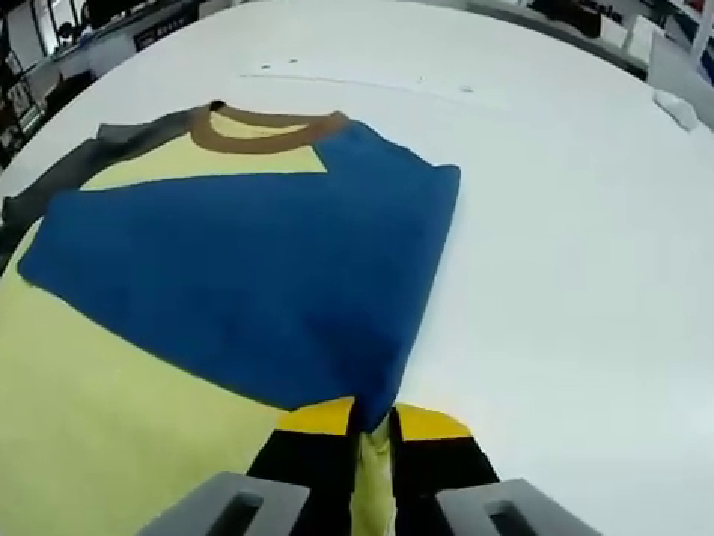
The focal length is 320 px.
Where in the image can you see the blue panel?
(258, 258)

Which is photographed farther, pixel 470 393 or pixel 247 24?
pixel 247 24

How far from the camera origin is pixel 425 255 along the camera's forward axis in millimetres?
149

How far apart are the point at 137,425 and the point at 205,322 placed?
0.064 m

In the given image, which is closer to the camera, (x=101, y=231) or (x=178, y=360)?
(x=178, y=360)

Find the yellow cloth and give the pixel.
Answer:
(92,408)

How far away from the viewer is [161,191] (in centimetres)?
18.6

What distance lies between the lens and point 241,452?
108mm

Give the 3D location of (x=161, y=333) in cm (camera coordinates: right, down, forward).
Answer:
(-9.7, 3.3, 13.4)

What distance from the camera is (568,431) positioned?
10.8 centimetres

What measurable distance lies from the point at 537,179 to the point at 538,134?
7.4 cm

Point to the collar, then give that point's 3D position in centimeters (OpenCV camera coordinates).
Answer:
[265,122], at (-7.4, -11.6, 22.9)

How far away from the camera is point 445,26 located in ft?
1.467

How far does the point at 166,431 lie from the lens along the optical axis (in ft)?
0.361

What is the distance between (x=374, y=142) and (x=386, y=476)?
200 millimetres

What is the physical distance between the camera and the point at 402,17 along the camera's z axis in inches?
18.54

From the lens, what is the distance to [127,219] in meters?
0.173

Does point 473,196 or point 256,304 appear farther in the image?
point 473,196

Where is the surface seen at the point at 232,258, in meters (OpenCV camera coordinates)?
(-0.064, -0.005, 0.155)

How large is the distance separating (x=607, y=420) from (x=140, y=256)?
0.887ft
